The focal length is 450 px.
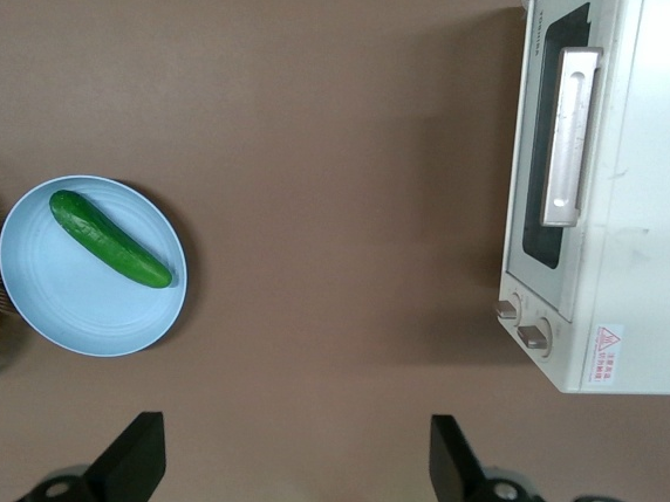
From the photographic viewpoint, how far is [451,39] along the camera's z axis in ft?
1.647

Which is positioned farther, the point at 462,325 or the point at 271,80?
the point at 462,325

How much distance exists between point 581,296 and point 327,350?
324 millimetres

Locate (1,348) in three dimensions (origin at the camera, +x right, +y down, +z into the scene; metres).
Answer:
(-0.440, 0.128, 0.586)

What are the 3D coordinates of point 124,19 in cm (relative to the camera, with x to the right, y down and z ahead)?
(-23.2, -25.6, 49.8)

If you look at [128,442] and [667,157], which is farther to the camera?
[667,157]

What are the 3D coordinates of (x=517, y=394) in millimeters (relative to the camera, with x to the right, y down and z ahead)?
(245, 195, 602)

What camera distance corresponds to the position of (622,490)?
637 millimetres

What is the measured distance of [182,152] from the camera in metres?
0.530

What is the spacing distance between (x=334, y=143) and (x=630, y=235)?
314 millimetres

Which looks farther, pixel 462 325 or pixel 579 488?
pixel 579 488

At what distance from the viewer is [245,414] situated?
609 millimetres

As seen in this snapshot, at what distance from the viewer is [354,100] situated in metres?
0.517

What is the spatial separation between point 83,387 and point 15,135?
1.086 feet

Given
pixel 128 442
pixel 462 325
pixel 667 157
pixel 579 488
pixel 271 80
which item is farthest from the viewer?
pixel 579 488

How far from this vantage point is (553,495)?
2.094ft

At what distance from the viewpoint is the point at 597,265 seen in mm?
346

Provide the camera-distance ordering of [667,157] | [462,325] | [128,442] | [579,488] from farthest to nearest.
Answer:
[579,488], [462,325], [667,157], [128,442]

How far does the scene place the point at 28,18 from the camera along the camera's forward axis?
0.497 m

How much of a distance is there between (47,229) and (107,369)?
0.195 meters

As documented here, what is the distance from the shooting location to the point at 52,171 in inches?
21.04

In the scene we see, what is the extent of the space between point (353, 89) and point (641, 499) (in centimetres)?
69.9

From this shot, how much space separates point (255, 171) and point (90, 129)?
19.7cm
